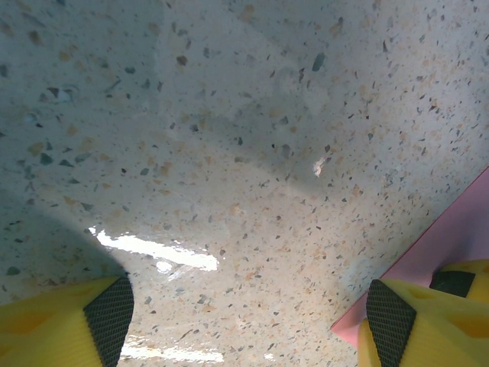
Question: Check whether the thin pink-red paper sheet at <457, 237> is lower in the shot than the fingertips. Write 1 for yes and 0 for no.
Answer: 0

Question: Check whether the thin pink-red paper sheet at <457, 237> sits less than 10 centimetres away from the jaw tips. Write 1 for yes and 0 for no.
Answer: 0

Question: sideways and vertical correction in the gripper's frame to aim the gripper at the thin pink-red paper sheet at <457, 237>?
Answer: right 12.3 centimetres; down 3.5 centimetres

